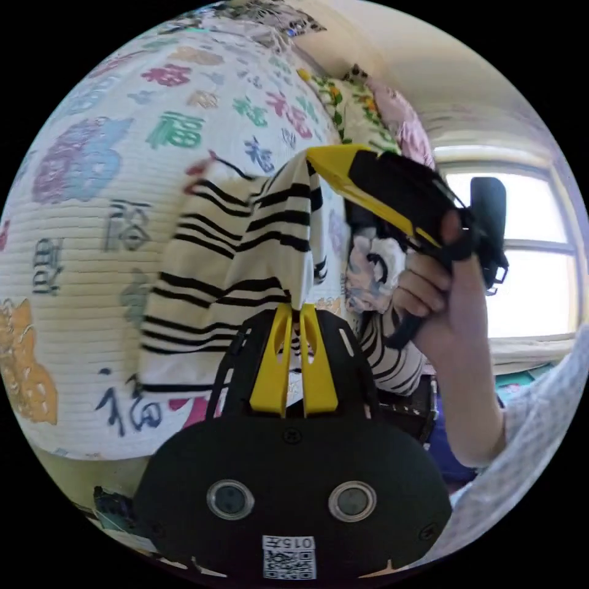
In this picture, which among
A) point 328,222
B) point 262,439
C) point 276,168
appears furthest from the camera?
point 328,222

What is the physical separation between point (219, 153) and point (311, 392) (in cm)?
37.3

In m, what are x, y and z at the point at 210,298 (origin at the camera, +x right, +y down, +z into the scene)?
(-0.114, -0.003, 0.207)

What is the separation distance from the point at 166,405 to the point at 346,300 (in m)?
0.585

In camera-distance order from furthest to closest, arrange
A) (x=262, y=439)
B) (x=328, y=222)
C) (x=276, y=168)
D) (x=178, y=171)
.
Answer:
(x=328, y=222)
(x=276, y=168)
(x=178, y=171)
(x=262, y=439)

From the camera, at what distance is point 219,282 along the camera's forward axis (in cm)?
21.3

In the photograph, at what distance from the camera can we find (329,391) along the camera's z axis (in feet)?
0.216

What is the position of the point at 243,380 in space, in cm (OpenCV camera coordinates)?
(-2.4, 3.5, 6.9)

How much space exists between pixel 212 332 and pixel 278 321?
0.147 m

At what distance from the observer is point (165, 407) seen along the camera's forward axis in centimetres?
17.6

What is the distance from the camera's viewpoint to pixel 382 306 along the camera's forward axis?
0.604 meters

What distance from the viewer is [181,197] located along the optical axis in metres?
0.192

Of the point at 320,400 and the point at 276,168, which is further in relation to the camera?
the point at 276,168

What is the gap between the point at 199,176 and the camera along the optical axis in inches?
8.11

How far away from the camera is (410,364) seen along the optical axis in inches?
22.17

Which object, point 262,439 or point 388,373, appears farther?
point 388,373

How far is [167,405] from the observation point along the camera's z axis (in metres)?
0.180

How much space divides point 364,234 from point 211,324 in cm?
66.0

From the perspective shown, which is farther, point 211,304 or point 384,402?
point 384,402

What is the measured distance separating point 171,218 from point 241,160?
187mm

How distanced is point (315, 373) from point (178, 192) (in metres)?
0.289

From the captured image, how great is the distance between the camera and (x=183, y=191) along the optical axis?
0.630 feet

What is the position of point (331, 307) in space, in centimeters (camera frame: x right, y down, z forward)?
(9.8, 2.0, 51.2)
